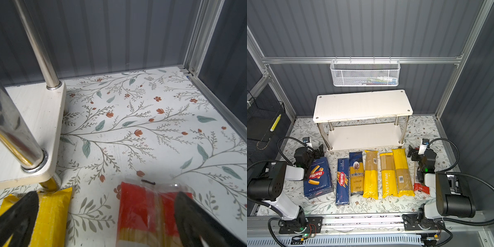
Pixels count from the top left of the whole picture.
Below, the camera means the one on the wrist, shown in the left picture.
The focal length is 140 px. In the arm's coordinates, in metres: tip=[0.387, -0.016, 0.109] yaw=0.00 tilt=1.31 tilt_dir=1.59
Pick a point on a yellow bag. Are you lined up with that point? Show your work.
Yellow bag: at (55, 205)
Spot straight below the gripper: (111, 235)
Offset right in the image ≈ -0.067 m
Offset up in the image ≈ 0.025 m
Image right, in the arm's axes = (cos(yaw), sin(yaw)) = (cos(0.00), sin(0.00)) = (1.000, 0.000)
Image up, in the arm's axes = (-sin(yaw), cos(yaw)) = (0.000, 1.000)
Move = offset right · image right + offset up · image up = -0.067 · (1.000, 0.000) + 0.025 · (0.000, 1.000) = (-0.067, 0.025) m
New position = tip + move = (0.387, -0.016) + (-0.067, 0.025) = (0.320, 0.009) m
Distance to move = √((-0.067)² + 0.025²) = 0.072 m
Lined up (within 0.02 m)? 0.072 ≥ 0.02, so no
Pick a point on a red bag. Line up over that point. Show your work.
Red bag: at (138, 205)
Spot straight below the gripper: (111, 235)
Offset right in the image ≈ 0.032 m
Offset up in the image ≈ 0.020 m
Image right, in the arm's axes = (cos(yaw), sin(yaw)) = (cos(0.00), sin(0.00)) = (1.000, 0.000)
Image up, in the arm's axes = (-sin(yaw), cos(yaw)) = (0.000, 1.000)
Move = offset right · image right + offset up · image up = 0.032 · (1.000, 0.000) + 0.020 · (0.000, 1.000) = (0.032, 0.020) m
New position = tip + move = (0.387, -0.016) + (0.032, 0.020) = (0.419, 0.004) m
Distance to move = √(0.032² + 0.020²) = 0.038 m
Lined up to begin with (within 0.02 m)? 0.038 ≥ 0.02, so no
